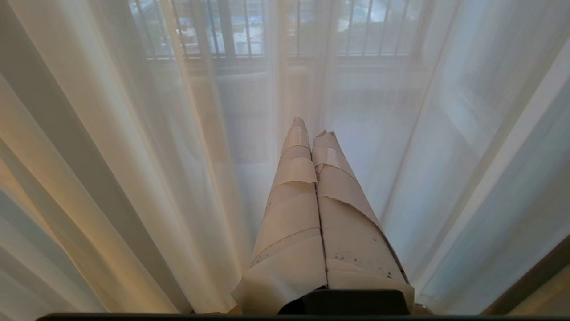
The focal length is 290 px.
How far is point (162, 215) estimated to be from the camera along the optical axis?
0.810m

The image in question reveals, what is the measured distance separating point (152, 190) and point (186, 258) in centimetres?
30.7

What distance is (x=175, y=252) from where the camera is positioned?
3.003 ft

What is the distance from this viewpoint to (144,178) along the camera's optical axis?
725 mm

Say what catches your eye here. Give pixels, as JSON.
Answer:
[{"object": "sheer curtains", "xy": [134, 156]}]

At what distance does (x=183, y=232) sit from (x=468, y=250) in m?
0.836

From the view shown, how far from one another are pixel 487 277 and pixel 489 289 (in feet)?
0.146

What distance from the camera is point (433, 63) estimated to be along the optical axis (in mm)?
577

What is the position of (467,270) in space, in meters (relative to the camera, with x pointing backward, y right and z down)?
(-0.870, 0.555, 0.321)

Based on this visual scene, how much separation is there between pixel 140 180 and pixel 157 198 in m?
0.071

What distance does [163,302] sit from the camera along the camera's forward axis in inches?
39.90

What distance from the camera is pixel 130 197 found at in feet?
2.480

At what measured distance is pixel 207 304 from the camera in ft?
3.664

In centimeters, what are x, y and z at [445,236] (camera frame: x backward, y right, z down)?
(-82.7, 46.2, 20.8)

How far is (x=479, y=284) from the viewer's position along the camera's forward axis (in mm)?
884
